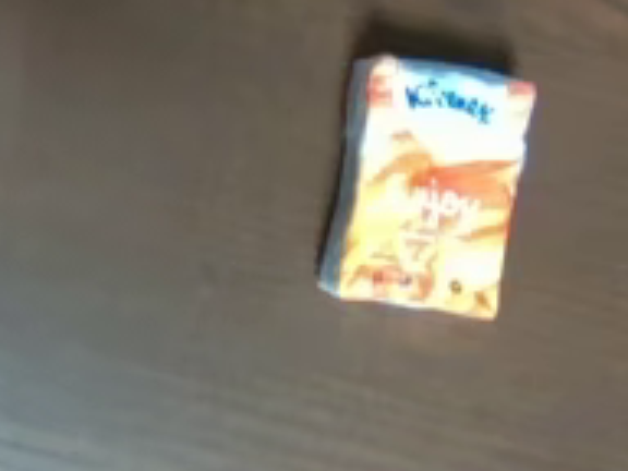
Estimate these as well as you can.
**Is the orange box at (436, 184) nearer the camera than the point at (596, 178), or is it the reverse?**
orange box at (436, 184)

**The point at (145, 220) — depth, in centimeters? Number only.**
32.8

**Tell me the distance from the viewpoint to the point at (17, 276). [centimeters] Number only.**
31.8

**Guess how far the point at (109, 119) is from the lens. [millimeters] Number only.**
324

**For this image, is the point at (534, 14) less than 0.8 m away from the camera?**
yes

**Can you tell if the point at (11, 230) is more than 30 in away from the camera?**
no

